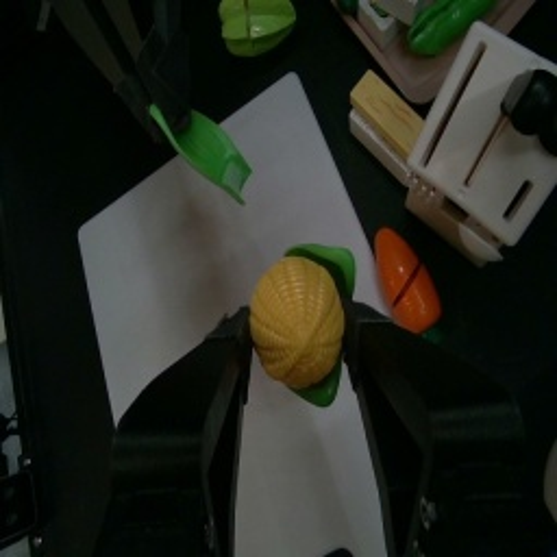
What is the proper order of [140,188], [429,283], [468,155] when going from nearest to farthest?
1. [468,155]
2. [429,283]
3. [140,188]

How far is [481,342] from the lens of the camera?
28.5 centimetres

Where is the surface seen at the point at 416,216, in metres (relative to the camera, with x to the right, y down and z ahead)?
(0.128, -0.042, 0.320)

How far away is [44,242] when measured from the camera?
1.373ft

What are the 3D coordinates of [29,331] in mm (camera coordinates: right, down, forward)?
(-293, 48, 395)

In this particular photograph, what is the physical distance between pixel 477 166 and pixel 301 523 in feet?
0.799

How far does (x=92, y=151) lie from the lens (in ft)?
1.415

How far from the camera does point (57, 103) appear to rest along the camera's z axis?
0.466m

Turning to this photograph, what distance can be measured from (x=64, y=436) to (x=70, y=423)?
0.012 m

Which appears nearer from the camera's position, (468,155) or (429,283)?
(468,155)

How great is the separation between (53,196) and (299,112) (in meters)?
0.321

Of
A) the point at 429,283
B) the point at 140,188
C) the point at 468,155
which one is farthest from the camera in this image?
the point at 140,188

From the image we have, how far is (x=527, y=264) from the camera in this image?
0.290 metres

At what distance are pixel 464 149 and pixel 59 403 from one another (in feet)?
1.367

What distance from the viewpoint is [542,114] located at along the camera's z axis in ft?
0.516

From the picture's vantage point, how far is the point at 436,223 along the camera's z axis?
29.8cm

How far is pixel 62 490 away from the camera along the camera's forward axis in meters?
0.344

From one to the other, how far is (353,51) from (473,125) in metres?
0.212

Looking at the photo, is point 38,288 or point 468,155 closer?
point 468,155

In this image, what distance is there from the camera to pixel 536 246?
0.955 feet

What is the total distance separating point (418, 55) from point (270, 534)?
0.369m

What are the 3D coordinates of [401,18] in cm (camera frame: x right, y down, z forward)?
(11.8, -18.8, 32.9)

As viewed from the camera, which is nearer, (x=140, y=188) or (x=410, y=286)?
(x=410, y=286)
